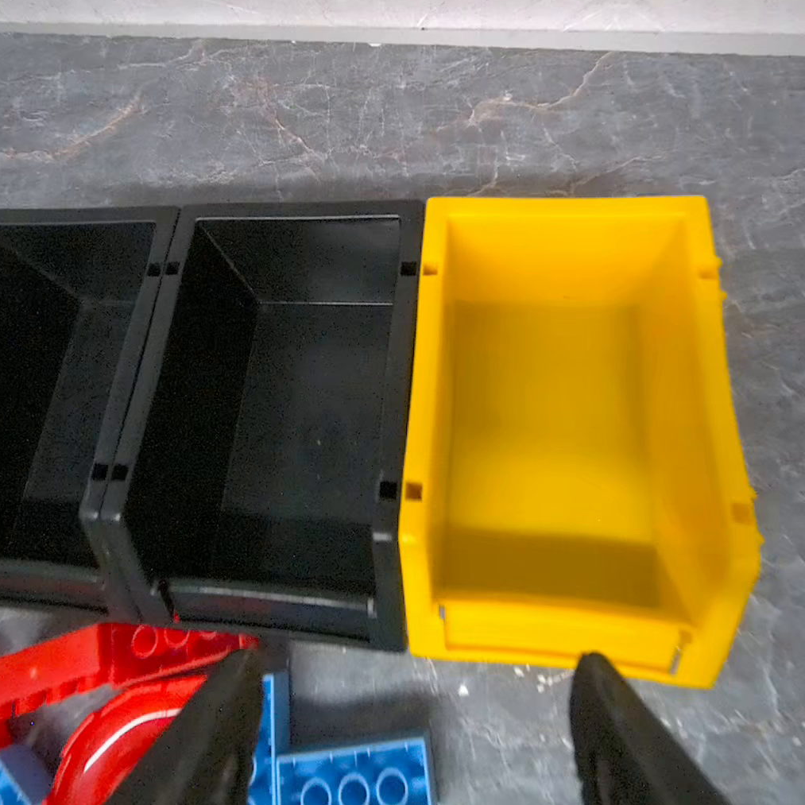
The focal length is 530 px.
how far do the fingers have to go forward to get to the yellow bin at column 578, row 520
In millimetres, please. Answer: 137 mm
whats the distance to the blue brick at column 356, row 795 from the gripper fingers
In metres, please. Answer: 0.172 m
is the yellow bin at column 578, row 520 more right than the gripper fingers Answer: yes
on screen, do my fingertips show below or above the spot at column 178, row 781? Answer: above
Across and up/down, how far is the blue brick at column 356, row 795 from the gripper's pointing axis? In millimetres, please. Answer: 23 mm left / 159 mm down
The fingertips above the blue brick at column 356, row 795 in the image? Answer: yes
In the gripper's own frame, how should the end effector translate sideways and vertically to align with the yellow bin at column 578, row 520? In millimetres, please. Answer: 81 mm right / 89 mm down
